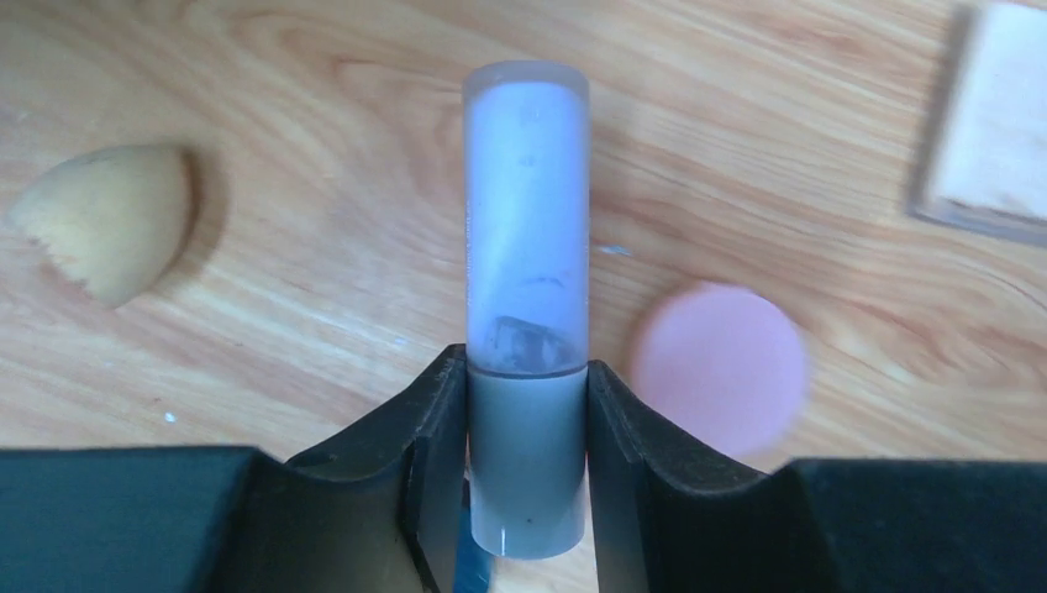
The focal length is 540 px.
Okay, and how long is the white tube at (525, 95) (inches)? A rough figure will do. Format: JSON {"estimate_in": 4}
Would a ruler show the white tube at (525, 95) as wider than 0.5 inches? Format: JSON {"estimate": true}
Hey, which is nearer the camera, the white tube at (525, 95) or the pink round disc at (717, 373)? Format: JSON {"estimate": "white tube"}
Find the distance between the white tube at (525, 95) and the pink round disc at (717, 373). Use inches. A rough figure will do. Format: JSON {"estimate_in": 4}
